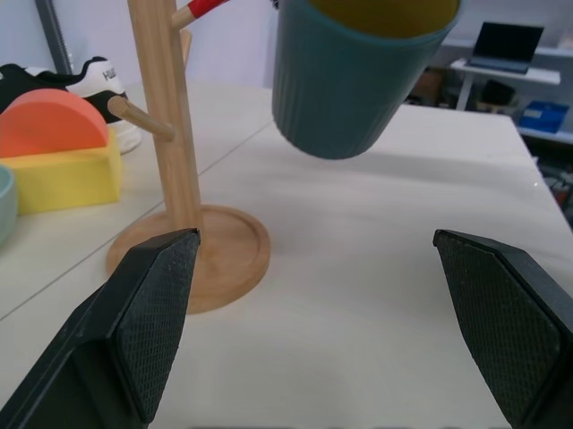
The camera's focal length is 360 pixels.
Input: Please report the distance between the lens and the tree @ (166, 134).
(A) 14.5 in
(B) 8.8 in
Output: (B)
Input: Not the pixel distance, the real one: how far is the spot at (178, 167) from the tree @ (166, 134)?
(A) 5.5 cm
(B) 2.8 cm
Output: (B)
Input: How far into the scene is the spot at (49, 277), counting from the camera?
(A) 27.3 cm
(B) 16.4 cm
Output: (A)
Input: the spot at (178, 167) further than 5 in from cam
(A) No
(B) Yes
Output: (B)
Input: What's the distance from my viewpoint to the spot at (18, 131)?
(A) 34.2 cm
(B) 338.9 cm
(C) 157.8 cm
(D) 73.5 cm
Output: (A)
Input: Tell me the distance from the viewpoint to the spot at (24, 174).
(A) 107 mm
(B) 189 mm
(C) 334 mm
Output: (C)
